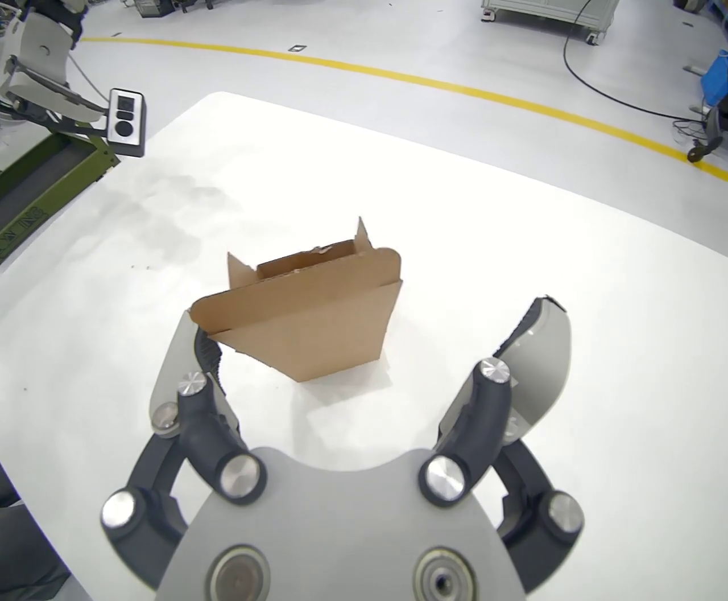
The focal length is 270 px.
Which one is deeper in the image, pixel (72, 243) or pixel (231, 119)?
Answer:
Pixel (231, 119).
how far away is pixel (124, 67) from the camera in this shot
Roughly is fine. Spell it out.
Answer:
Two hundred thirty-four centimetres.
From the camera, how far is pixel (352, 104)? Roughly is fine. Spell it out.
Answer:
One hundred sixty-three centimetres.
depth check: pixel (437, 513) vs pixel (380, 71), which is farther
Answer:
Pixel (380, 71).
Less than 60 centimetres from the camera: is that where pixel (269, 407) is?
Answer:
Yes.
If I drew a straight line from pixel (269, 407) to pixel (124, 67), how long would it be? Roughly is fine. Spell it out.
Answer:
Three hundred sixty-eight centimetres.
